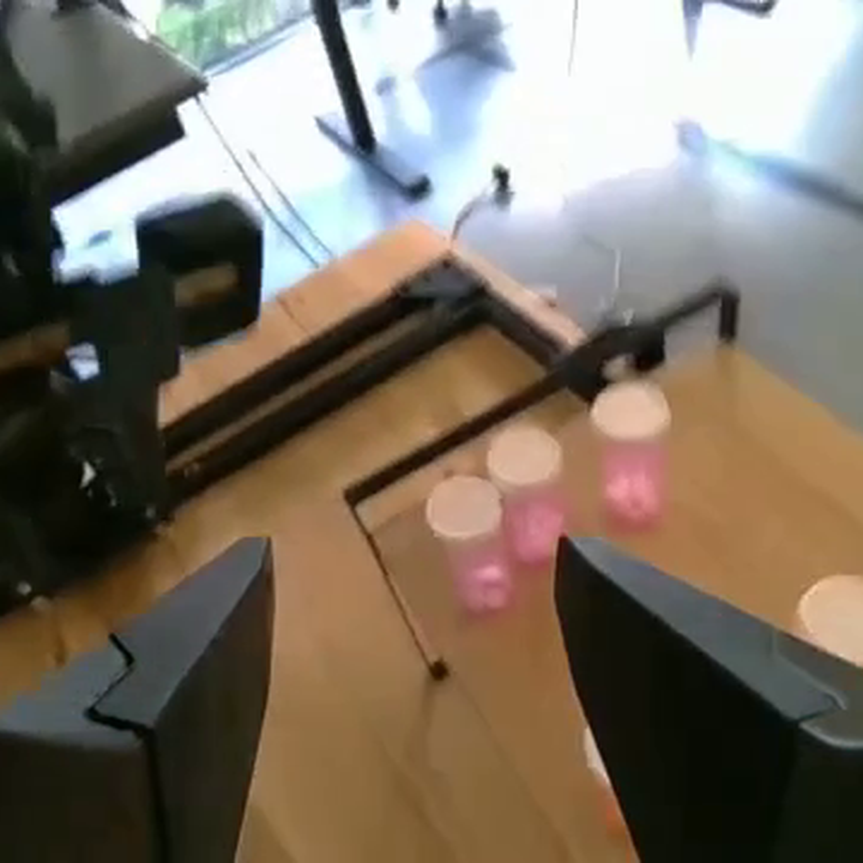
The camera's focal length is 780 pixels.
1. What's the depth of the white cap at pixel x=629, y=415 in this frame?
0.282m.
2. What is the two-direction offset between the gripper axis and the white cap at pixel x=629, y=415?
Right by 0.089m and down by 0.037m.
